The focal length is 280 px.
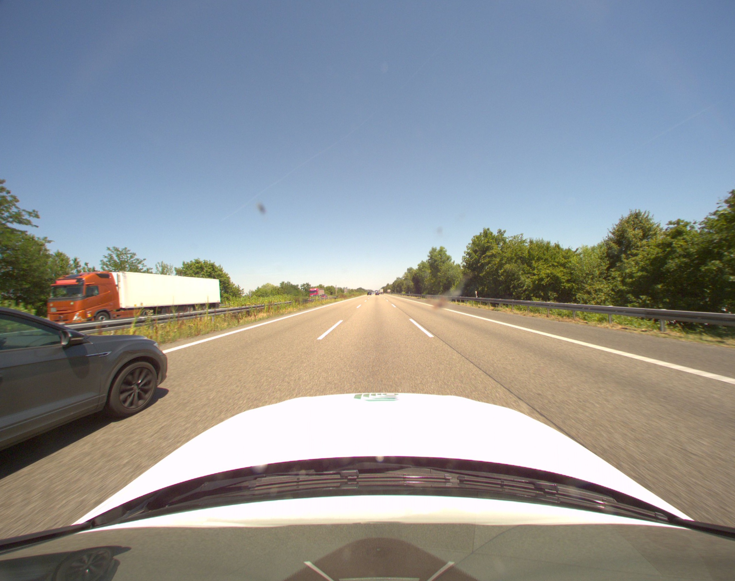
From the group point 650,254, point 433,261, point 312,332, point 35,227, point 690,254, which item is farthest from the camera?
point 433,261

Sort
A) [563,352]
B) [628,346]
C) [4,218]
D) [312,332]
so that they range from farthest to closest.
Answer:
[4,218] > [312,332] > [628,346] > [563,352]

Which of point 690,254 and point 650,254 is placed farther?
point 650,254

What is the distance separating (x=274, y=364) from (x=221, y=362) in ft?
4.54

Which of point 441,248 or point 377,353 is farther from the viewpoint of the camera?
point 441,248

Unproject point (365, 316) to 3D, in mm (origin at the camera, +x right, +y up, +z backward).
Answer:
(-445, -1678, -16744)

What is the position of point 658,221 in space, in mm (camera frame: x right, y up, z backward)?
(21671, 5035, -20831)

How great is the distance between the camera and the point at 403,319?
588 inches

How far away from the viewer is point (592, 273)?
2114cm

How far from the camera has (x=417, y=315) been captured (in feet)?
55.0

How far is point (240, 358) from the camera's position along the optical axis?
650cm

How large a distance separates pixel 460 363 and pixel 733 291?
13.9 meters

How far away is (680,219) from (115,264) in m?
56.2

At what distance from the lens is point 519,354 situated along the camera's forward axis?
635 centimetres

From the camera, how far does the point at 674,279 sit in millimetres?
13558

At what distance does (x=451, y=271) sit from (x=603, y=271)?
72.3 ft

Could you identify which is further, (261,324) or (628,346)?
(261,324)

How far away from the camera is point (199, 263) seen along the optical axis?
5259cm

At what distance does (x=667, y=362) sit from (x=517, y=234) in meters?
33.1

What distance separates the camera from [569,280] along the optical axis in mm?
24857

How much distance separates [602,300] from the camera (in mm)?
18577

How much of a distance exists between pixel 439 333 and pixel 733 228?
10894 mm

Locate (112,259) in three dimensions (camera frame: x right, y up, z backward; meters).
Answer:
(-34.56, 3.86, -36.52)
